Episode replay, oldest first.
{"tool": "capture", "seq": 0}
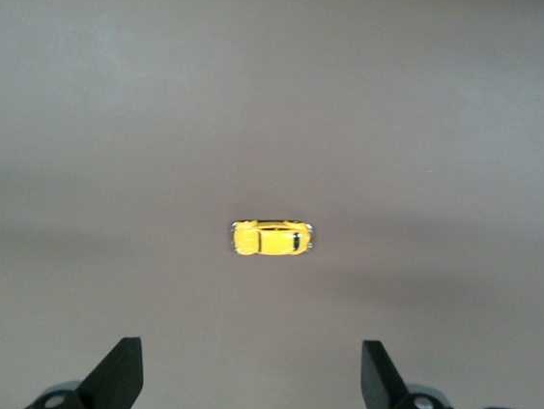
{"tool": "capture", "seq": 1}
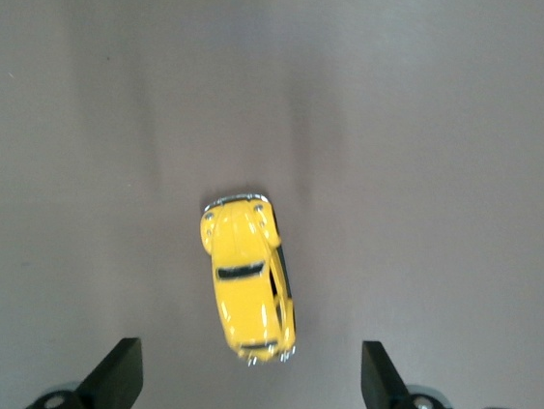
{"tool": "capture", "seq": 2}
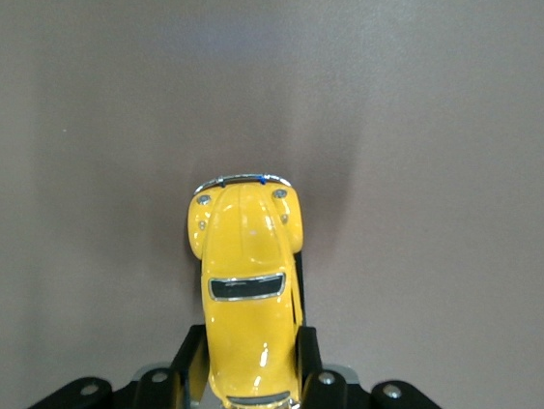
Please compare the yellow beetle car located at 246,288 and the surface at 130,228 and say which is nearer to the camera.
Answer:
The yellow beetle car located at 246,288
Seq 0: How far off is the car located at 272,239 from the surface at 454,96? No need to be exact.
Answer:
12 inches
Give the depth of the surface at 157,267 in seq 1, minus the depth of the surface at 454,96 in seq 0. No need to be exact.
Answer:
-9 inches
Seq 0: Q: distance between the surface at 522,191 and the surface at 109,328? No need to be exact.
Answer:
25 inches
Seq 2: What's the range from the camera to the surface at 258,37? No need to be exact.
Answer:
6 inches
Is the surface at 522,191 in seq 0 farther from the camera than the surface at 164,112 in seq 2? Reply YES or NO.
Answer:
YES
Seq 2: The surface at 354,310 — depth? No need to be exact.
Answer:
7 inches
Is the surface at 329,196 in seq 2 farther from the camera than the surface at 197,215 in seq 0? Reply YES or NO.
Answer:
NO
